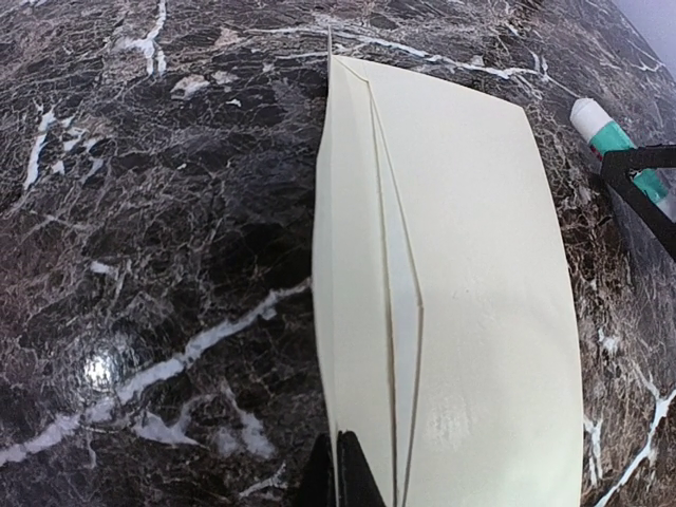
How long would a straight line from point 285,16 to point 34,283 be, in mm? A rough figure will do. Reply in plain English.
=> Roughly 167 mm in a straight line.
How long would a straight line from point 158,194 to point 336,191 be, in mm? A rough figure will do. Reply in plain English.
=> Roughly 63 mm in a straight line.
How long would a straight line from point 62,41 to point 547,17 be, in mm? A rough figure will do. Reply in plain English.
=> Roughly 362 mm in a straight line.
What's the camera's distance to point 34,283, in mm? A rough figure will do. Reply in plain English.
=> The depth is 97 mm.
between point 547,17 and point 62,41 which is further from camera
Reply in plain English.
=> Point 547,17 is more distant.
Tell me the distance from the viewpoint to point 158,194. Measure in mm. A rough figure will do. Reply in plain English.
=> Approximately 116 mm.
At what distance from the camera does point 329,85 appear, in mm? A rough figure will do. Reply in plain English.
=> Roughly 146 mm.
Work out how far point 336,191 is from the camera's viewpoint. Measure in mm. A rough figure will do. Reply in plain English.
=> The depth is 127 mm.
